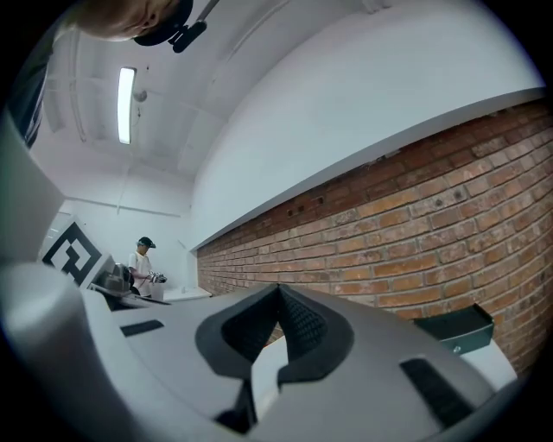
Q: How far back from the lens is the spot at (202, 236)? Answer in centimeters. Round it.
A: About 148 cm from the camera.
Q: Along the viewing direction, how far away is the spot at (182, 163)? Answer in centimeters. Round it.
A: Estimated at 230 cm.
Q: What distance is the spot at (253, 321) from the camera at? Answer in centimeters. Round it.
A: The camera is 7 cm from the spot at (253, 321).
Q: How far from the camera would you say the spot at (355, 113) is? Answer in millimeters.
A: Roughly 378 mm from the viewpoint.
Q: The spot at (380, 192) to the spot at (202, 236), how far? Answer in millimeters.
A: Approximately 1721 mm.
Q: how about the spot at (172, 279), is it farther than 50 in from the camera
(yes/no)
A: Yes.
